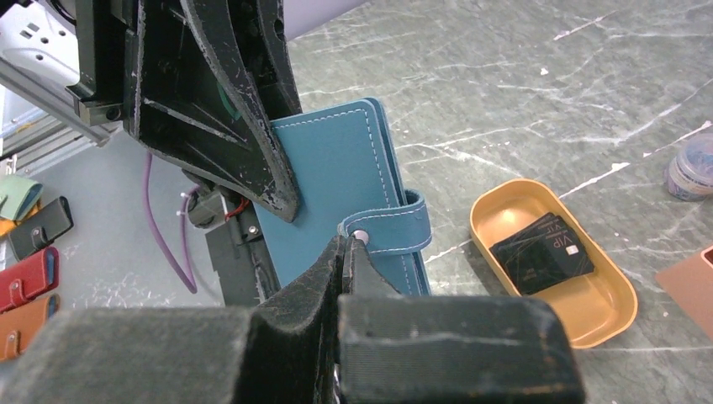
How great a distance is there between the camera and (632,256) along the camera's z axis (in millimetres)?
410

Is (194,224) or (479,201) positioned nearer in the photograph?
(479,201)

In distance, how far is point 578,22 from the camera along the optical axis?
1.847 ft

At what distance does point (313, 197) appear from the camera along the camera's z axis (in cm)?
15.8

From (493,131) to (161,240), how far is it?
1.703 feet

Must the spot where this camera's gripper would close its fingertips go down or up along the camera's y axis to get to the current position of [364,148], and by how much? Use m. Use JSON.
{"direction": "up", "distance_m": 0.039}

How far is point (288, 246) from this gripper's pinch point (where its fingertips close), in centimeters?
3.9

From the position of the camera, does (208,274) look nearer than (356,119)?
No

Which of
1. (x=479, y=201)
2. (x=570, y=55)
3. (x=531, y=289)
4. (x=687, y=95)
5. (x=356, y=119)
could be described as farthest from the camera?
(x=570, y=55)

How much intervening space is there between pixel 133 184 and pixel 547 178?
0.664 metres

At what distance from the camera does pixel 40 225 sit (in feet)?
2.068

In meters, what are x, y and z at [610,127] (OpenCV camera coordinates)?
(0.329, -0.097, 0.480)

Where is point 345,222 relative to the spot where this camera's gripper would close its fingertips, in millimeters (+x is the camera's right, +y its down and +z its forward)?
(-2, -9, 3)

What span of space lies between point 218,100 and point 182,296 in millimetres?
451

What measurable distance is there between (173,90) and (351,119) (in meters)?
0.082

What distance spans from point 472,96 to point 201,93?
471 mm

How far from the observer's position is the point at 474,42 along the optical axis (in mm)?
594

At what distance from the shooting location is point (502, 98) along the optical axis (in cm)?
53.7

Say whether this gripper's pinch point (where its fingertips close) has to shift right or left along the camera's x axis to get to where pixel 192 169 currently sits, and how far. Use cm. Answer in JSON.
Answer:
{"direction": "left", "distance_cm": 7.3}

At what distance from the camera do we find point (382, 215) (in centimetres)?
14.7

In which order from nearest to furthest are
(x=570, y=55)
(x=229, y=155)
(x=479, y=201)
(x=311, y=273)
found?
(x=311, y=273) → (x=229, y=155) → (x=479, y=201) → (x=570, y=55)

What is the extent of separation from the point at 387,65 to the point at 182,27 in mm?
511

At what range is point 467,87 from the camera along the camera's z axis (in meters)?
0.559

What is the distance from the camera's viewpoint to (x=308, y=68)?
65.8 cm

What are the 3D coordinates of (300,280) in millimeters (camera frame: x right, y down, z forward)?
(-16, 21, 96)

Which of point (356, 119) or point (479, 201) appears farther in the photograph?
point (479, 201)

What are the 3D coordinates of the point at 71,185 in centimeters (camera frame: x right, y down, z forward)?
(-54.6, -2.7, 67.4)
